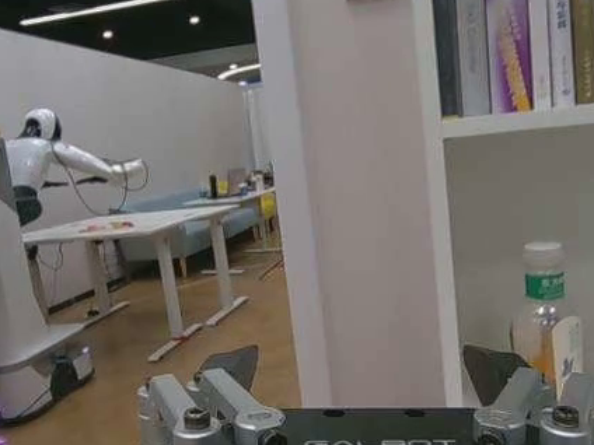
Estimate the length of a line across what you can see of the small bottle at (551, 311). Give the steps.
True span ~ 5.0 cm
Edge pixels: (522, 307), (571, 315)
Span in pixels = sqrt((571 - 522)**2 + (315 - 307)**2) = 50 px
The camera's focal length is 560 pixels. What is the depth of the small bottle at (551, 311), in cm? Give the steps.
Distance from the camera = focal length * true span / span in pixels = 560 * 5.0 / 50 = 56.0 cm
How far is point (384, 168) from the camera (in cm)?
81.1
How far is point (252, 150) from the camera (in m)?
7.101
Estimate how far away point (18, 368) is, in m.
2.452
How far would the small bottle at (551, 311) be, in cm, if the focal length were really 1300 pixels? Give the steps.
Distance from the camera = focal length * true span / span in pixels = 1300 * 5.0 / 50 = 130.0 cm
